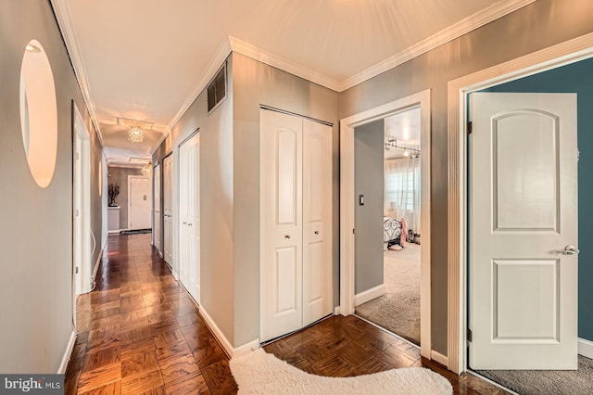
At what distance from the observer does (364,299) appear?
297cm

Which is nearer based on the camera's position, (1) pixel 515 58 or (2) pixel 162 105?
(1) pixel 515 58

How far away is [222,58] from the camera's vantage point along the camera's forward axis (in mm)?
2127

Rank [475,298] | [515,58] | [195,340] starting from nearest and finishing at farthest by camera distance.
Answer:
1. [515,58]
2. [475,298]
3. [195,340]

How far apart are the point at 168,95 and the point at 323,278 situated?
2.88 m

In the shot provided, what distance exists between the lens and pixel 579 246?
199 centimetres

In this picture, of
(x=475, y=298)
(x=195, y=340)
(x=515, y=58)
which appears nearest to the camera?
(x=515, y=58)

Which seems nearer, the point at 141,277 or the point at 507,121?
the point at 507,121

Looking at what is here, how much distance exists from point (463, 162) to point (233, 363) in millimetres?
2272

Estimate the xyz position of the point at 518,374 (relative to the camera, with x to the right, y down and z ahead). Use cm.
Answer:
(159, 127, 177)

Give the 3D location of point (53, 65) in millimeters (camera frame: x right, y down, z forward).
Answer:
(-1633, -886, 1654)

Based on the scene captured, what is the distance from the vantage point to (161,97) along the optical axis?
3.15m

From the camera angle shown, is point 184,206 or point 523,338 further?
point 184,206

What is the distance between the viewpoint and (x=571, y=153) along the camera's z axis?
171 centimetres

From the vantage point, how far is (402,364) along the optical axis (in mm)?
1896

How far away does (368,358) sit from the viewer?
197 cm

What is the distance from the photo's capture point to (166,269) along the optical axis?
172 inches

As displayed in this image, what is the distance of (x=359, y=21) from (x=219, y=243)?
6.92ft

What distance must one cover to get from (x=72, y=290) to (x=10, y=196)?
167cm

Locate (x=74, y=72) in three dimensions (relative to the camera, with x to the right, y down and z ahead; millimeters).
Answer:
(-2116, -1188, 2350)

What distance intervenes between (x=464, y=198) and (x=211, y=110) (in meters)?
2.33

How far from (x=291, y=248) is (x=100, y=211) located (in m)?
4.94

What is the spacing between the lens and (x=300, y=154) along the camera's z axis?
2.40 metres
